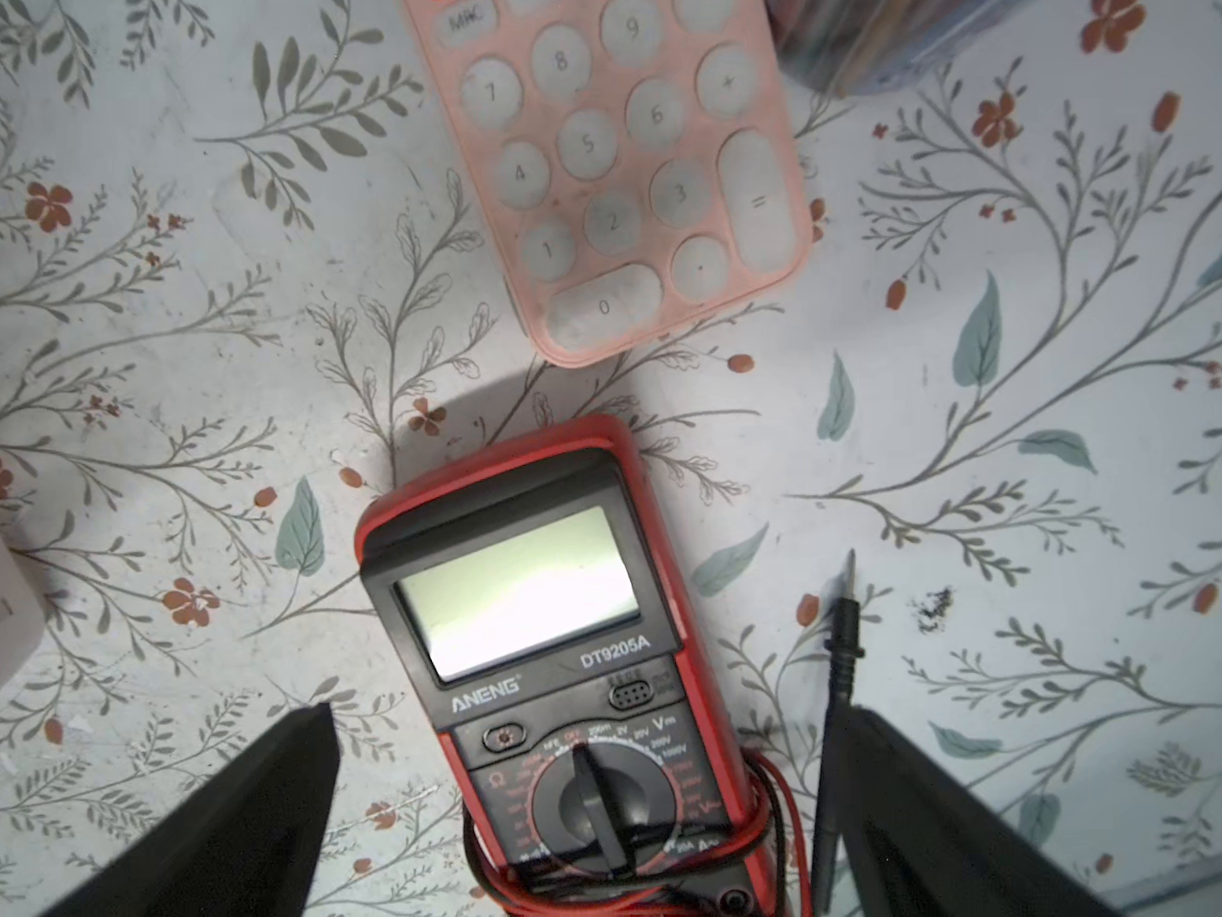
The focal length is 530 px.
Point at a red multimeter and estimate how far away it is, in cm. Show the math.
Position in the image: (515, 594)
Opposite edges: (443, 751), (703, 652)
Apparent span = sqrt((703 - 443)**2 + (751 - 652)**2) = 278 px
Physical span ~ 8.3 cm
Depth = focal length * physical span / apparent span = 530 * 8.3 / 278 = 15.8 cm
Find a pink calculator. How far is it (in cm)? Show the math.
Position in the image: (631, 162)
Opposite edges: (469, 177), (777, 61)
Apparent span = sqrt((777 - 469)**2 + (177 - 61)**2) = 329 px
Physical span ~ 9.0 cm
Depth = focal length * physical span / apparent span = 530 * 9.0 / 329 = 14.5 cm
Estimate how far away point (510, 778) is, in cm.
16.3
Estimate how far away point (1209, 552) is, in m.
0.181
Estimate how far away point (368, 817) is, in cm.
21.2
